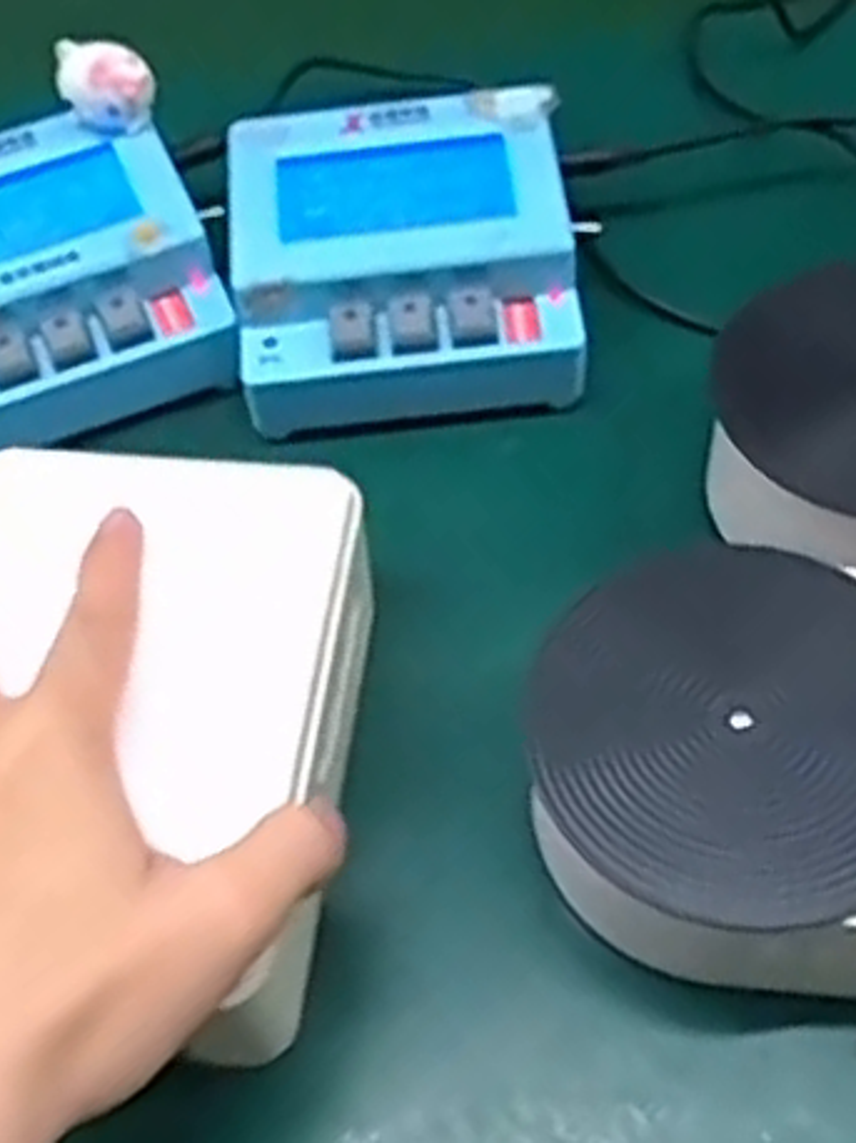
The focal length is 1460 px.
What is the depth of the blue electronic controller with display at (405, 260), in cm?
45.1
